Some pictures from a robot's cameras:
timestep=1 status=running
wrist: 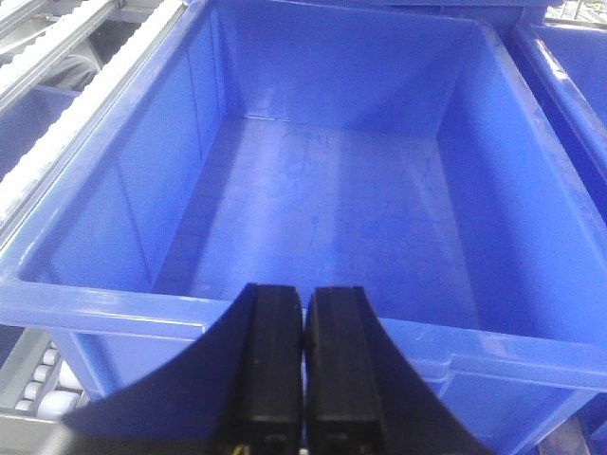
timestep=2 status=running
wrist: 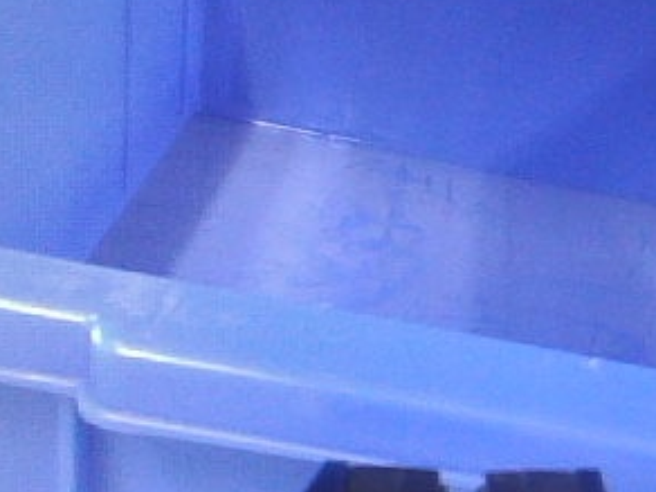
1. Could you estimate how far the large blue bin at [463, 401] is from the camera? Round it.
Roughly 18 cm
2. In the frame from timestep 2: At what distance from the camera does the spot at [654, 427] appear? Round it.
Roughly 17 cm
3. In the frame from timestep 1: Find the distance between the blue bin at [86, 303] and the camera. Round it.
Roughly 23 cm
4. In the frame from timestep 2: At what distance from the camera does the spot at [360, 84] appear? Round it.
Roughly 63 cm
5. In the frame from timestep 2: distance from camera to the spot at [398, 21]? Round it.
Roughly 61 cm
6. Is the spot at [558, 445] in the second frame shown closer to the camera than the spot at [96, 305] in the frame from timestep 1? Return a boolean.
True
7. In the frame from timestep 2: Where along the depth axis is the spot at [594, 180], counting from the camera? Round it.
Roughly 64 cm
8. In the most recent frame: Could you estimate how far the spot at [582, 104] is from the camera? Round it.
Roughly 62 cm
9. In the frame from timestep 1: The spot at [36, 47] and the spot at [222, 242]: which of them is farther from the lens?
The spot at [36, 47]
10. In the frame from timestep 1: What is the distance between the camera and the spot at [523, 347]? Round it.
Roughly 23 cm
